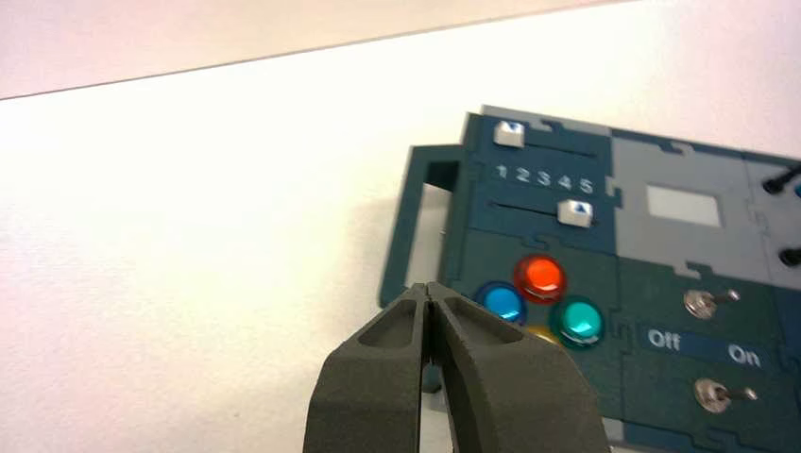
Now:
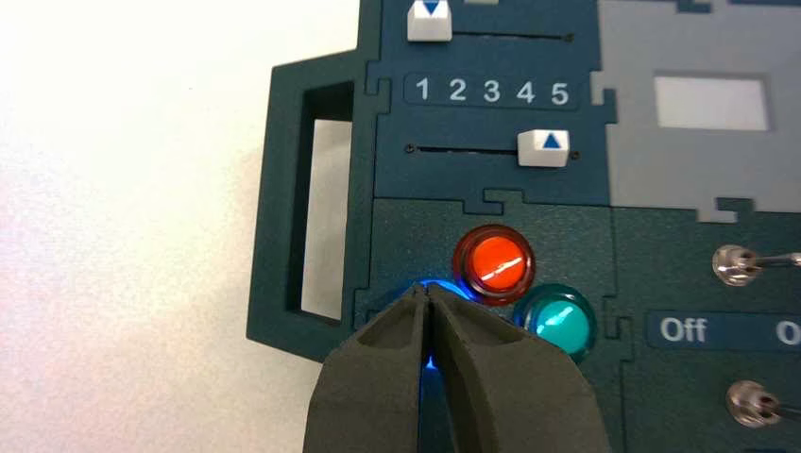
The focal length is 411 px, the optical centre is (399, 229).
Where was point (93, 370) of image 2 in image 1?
[226, 335]
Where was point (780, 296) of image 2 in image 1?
[730, 329]
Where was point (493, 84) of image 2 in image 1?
[545, 175]
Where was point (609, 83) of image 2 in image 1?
[618, 184]
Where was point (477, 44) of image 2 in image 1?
[537, 151]
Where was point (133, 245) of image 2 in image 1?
[272, 253]
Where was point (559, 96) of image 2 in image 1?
[586, 188]
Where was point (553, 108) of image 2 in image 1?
[583, 194]
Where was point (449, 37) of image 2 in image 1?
[522, 145]
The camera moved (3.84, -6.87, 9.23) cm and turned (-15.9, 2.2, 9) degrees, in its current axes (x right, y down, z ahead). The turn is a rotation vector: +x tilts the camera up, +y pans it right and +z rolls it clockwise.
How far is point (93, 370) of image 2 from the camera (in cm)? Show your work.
In image 1: (226, 335)
Lens distortion: small
Without the rotation = (226, 335) rotated by (15.9, -2.2, -9) degrees = (224, 246)
Disparity in x = 224 − 93 = 131 px
Pixels from centre = 224 − 399 = -175 px
Depth = (focal length × move right − pixels from centre × move ahead) ÷ disparity = (411 × 3.84 − (-175) × 9.23) ÷ 131 = (1578.24 − (-1615.25)) ÷ 131 = 3193.49 ÷ 131 = 24.4 cm
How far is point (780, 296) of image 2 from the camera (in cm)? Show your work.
In image 1: (730, 329)
Lens distortion: small
Without the rotation = (730, 329) rotated by (15.9, -2.2, -9) degrees = (704, 163)
Disparity in y = 163 − 296 = -133 px
Pixels from centre = 163 − 229 = -66 px
Depth = (focal length × move down − pixels from centre × move ahead) ÷ disparity = (411 × (-6.87) − (-66) × 9.23) ÷ (-133) = (-2823.57 − (-609.18)) ÷ (-133) = -2214.39 ÷ (-133) = 16.6 cm
